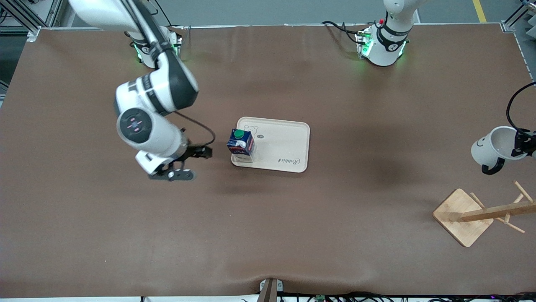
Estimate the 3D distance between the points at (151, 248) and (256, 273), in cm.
39.5
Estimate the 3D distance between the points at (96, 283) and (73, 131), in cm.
62.8
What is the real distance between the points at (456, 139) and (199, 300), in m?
1.17
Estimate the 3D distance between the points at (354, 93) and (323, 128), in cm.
23.0
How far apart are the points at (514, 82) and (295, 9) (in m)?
1.75
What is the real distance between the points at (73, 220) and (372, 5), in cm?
267.2
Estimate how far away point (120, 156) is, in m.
1.14
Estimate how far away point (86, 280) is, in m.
0.97
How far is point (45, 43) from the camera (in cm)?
134.8
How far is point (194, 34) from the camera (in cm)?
134.9
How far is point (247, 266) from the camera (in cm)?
97.7
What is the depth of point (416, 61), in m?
1.27
